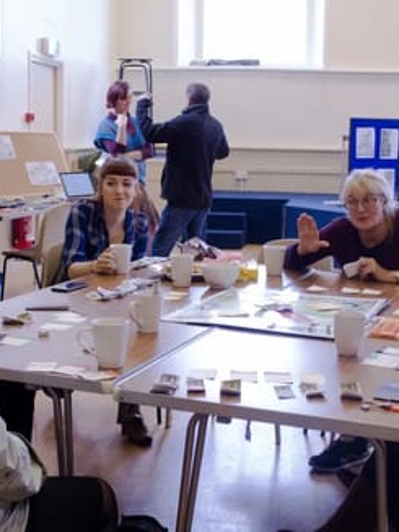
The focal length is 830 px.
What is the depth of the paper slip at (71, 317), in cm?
221.6
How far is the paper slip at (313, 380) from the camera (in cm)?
171.5
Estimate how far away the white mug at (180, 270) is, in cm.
272.3
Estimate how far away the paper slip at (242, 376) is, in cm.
173.7
